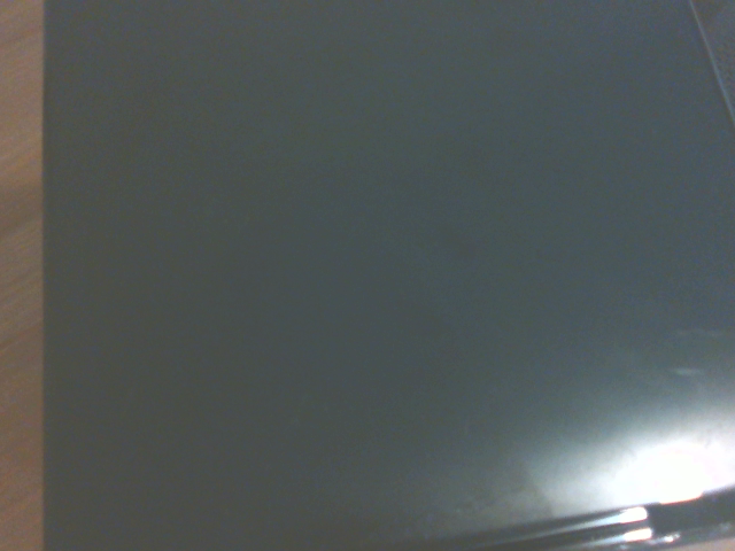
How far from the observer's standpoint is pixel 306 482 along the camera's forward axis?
11.18 inches

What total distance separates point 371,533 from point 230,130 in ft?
0.626

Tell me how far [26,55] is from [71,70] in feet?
0.097

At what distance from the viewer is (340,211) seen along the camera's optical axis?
0.316 meters

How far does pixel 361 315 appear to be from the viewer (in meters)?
0.303

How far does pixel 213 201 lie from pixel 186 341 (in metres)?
0.066

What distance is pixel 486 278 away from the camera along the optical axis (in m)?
0.308

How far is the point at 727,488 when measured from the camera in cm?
29.0

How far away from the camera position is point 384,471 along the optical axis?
28.5 cm

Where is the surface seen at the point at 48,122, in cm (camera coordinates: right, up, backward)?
(-14.6, 7.5, -32.5)

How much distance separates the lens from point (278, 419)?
0.291 meters

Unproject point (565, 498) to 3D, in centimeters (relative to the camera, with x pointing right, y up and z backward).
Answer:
(8.2, -8.8, -28.5)

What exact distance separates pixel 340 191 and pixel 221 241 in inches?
2.32

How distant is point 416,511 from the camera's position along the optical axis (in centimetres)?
28.1

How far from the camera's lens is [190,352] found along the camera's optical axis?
29.8 centimetres

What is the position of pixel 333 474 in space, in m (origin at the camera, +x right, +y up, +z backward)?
(-0.013, -0.078, -0.285)

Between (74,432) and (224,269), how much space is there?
91 mm

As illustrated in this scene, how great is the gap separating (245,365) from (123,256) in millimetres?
74
